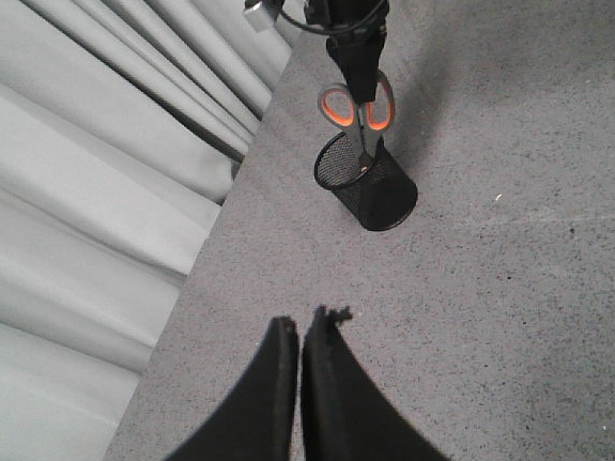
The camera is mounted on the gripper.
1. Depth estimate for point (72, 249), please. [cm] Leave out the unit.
67.5
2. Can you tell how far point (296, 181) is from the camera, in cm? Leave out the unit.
77.7
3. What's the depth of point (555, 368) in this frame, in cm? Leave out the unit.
43.7
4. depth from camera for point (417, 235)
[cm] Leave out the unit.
59.2
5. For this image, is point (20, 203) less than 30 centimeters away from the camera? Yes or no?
no
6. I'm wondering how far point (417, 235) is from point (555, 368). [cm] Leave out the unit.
20.3
